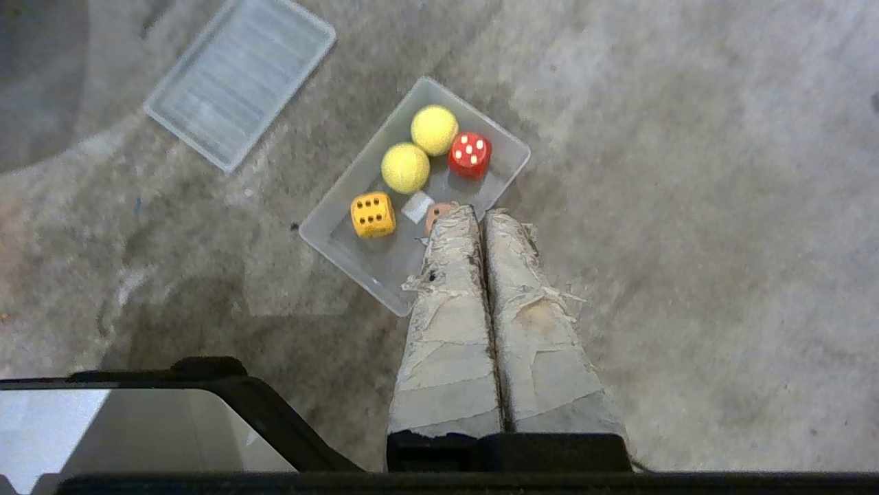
What's the grasp width for the yellow die (cm)? Return JSON. -> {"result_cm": 5.6}
What distance is the yellow die from the camera at (cm)? Return JSON. -> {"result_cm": 58.1}
